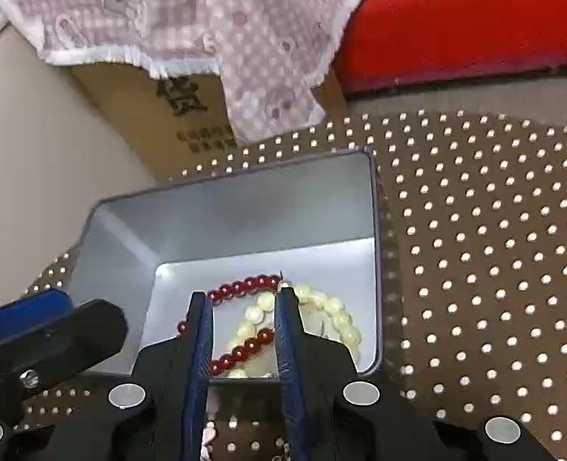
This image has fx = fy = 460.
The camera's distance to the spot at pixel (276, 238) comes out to ten inches.
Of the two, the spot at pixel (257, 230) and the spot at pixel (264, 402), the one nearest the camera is the spot at pixel (264, 402).
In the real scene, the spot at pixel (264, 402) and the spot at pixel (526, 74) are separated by fifty-three inches, point to point.
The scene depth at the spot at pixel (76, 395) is nine inches.
